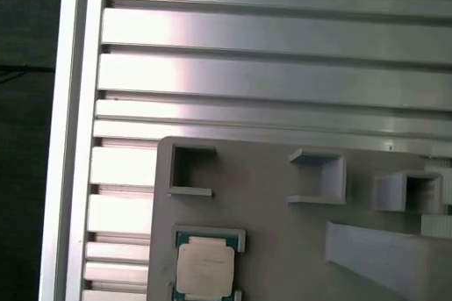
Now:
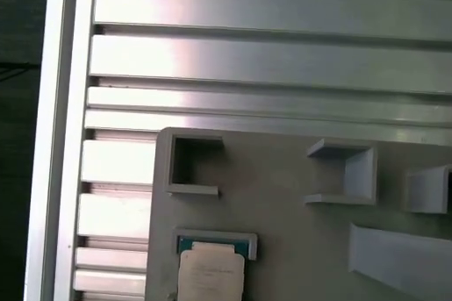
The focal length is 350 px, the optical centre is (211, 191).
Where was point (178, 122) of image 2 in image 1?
[177, 131]
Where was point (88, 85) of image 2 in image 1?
[96, 98]
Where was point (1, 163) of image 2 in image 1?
out of view
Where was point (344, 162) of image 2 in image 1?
[321, 167]
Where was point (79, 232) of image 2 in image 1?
[89, 229]
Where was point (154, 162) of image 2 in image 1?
[156, 167]
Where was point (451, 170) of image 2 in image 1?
[409, 175]
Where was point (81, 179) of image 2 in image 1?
[90, 182]
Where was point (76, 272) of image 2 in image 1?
[86, 264]
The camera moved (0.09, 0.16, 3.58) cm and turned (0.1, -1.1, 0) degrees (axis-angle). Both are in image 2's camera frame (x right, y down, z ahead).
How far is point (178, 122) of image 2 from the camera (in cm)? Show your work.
In image 1: (177, 131)
Lens distortion: small
Corrected for the turn = (177, 131) rotated by (-0.1, 1.1, 0) degrees = (184, 132)
Shift in y = 132 − 122 = 10 px
Pixels from centre = 132 − 191 = -59 px
Depth = (focal length × move down − pixels from centre × move ahead) / shift = (350 × 0.16 − (-59) × 3.58) / 10 = (56 − (-211.22)) / 10 = 267.22 / 10 = 26.7 cm
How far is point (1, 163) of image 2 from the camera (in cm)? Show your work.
In image 1: out of view, so can't triangulate
Depth by eye ≈ 111.3 cm
